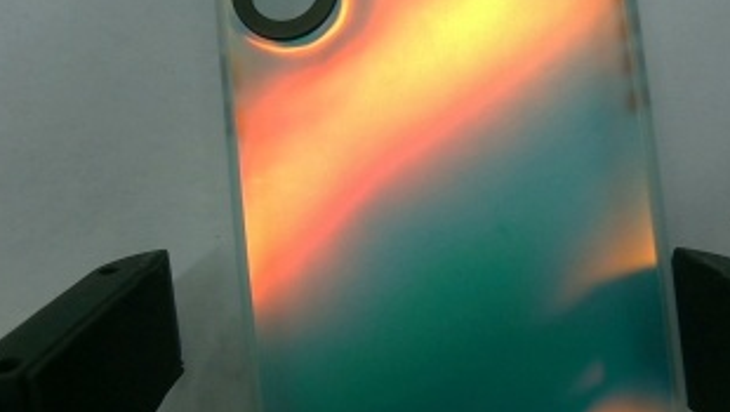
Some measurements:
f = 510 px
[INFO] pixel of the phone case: (453, 255)
